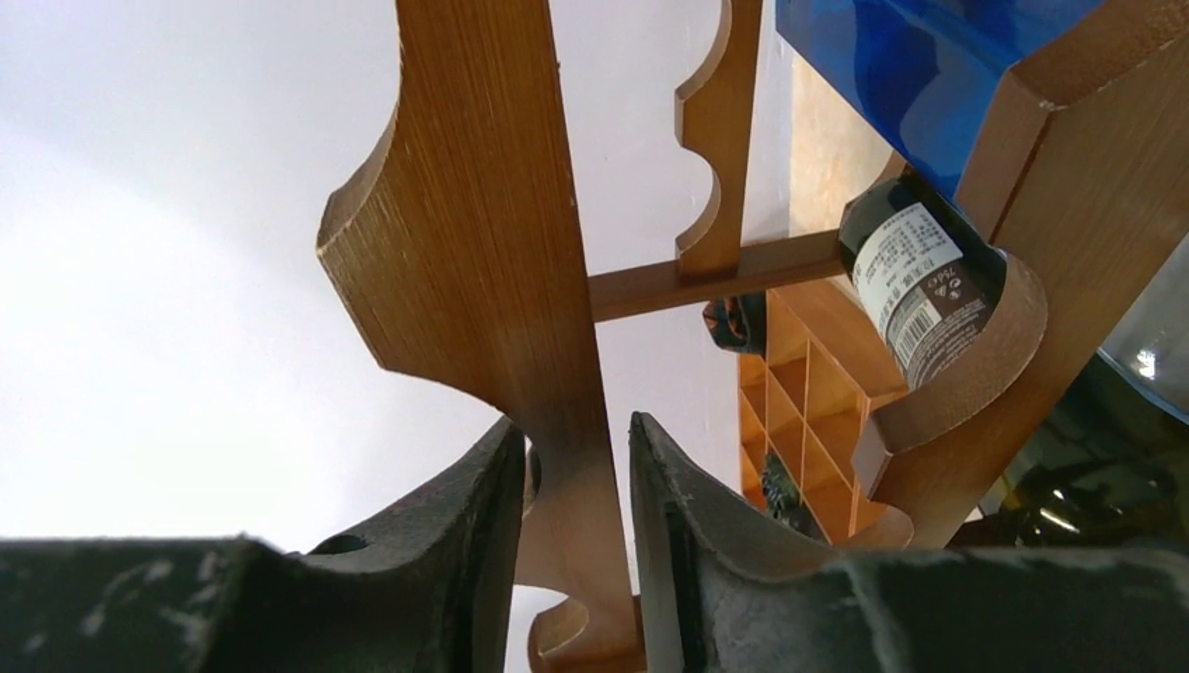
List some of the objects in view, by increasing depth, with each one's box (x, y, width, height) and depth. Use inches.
1. dark glass wine bottle: [952, 355, 237, 196]; 7.5 in
2. dark glass wine bottle: [838, 172, 167, 216]; 10.2 in
3. wooden wine rack: [739, 279, 168, 264]; 19.5 in

